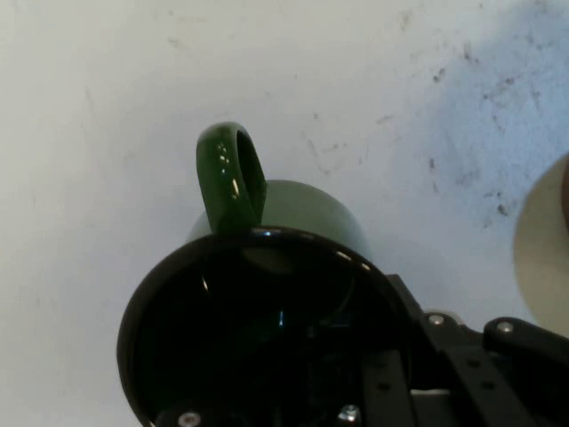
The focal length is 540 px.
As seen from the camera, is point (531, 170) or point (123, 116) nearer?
point (531, 170)

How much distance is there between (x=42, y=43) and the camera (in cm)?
32.4

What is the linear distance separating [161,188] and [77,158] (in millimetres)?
57

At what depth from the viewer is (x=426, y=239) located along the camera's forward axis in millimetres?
250

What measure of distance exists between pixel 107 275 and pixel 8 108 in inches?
4.81

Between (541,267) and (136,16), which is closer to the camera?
(541,267)

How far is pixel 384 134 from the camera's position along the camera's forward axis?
261 mm

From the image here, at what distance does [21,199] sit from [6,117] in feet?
0.170

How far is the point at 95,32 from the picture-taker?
314 mm

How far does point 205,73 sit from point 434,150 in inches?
5.03

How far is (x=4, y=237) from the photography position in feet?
1.046

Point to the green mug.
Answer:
(268, 294)

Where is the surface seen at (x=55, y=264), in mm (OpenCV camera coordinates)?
(-130, 29, 307)

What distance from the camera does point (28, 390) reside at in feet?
1.000

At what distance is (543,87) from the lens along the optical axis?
242 mm

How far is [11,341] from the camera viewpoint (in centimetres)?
31.1

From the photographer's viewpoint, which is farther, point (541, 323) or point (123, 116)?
point (123, 116)

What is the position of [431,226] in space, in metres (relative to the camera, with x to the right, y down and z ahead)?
(0.068, 0.006, 0.250)
